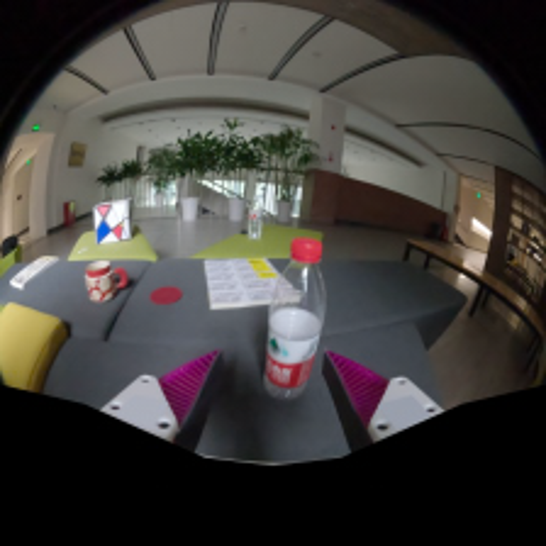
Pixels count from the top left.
Query: If the photo were cut along a vertical line running between the small cup at pixel [101, 283] and the bottle at pixel [298, 305], which piece would hold the small cup at pixel [101, 283], the left or right one?
Result: left
Query: Which way should a wrist camera swing, left or right, to re-center its view from the bottle at pixel [298, 305] to the small cup at pixel [101, 283]?
Result: left
Query: In a camera coordinate system whose z axis points into the scene, would the bottle at pixel [298, 305] sit at a higher z than the small cup at pixel [101, 283]?
Result: no
Query: If depth is the z coordinate along the optical axis, pointing away from the lens, is the depth of the small cup at pixel [101, 283] lower than that of the bottle at pixel [298, 305]?
Result: no
